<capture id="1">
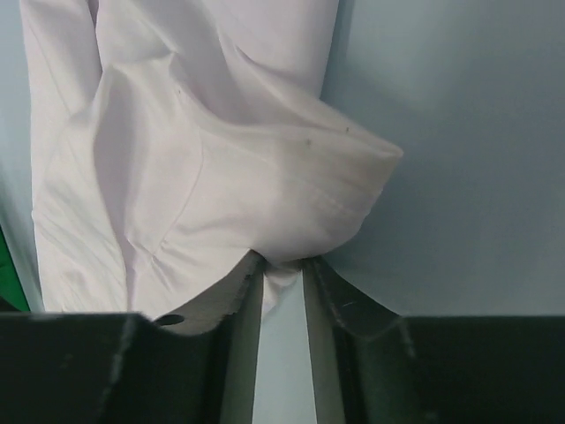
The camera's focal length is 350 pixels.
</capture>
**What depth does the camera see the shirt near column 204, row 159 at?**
6.3 inches

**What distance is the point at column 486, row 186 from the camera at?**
3.6 inches

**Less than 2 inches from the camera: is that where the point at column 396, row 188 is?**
no

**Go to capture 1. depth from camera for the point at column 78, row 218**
10.5 inches

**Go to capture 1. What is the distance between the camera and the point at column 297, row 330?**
6.3 inches

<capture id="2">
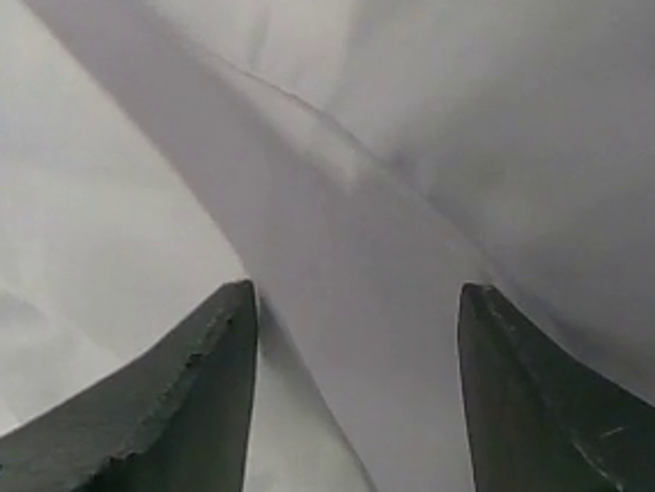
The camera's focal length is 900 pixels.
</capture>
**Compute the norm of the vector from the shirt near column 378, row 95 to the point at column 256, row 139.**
1.3 inches

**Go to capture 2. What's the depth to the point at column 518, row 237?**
5.6 inches

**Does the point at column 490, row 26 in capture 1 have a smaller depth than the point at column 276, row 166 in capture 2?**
yes

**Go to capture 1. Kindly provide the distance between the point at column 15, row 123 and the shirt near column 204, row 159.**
11.7 inches

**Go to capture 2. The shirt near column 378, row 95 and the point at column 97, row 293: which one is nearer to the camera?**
the shirt near column 378, row 95

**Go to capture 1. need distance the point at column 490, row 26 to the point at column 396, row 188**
1.9 inches

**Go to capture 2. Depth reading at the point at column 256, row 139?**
6.7 inches

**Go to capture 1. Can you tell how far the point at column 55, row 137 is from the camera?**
10.3 inches

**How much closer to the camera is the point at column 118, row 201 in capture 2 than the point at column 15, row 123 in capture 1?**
4.9 inches

